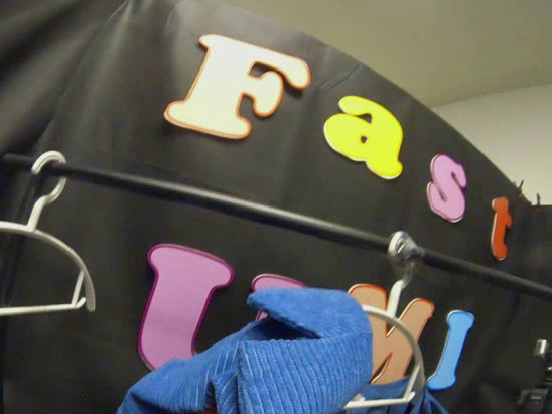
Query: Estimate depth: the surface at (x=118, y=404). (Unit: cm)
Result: Around 42 cm.
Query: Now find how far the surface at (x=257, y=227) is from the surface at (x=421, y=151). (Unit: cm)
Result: Around 57 cm.
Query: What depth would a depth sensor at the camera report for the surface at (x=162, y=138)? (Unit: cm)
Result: Around 58 cm.
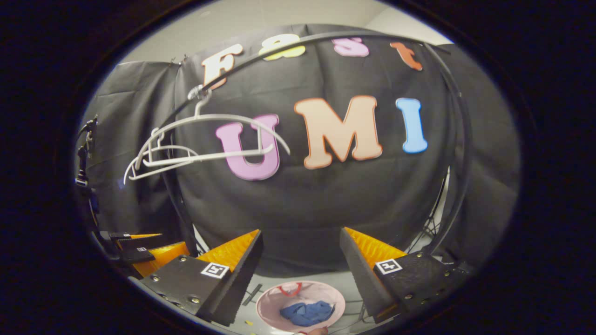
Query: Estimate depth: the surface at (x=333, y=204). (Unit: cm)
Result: Around 64 cm.
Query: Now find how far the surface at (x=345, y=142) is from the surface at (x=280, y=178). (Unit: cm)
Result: Around 32 cm.
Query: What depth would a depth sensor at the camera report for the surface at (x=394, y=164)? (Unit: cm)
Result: Around 58 cm.
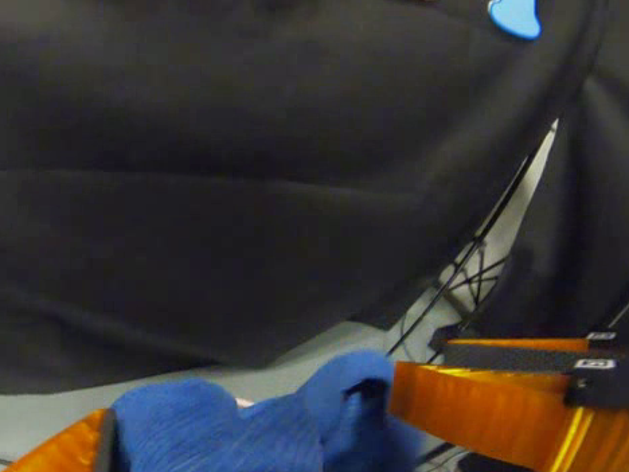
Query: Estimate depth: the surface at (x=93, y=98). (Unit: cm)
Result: Around 43 cm.
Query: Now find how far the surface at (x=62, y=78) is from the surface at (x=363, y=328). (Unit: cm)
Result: Around 119 cm.
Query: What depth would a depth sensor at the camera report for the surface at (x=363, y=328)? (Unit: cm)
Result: Around 136 cm.
